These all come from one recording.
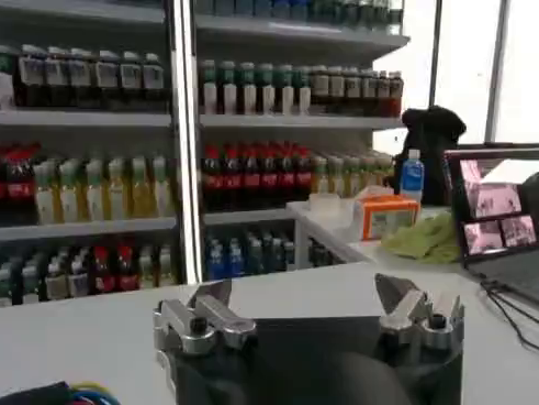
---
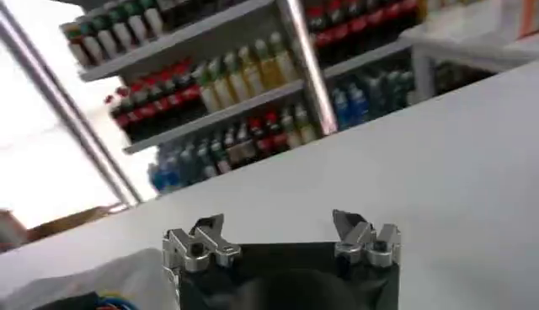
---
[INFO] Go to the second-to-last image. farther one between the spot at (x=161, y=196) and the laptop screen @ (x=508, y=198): spot at (x=161, y=196)
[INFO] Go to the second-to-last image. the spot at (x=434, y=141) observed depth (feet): 4.2
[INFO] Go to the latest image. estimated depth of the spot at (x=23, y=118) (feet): 6.4
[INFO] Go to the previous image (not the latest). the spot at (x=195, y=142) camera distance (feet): 4.0
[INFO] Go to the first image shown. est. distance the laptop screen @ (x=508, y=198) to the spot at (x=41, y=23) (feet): 5.0
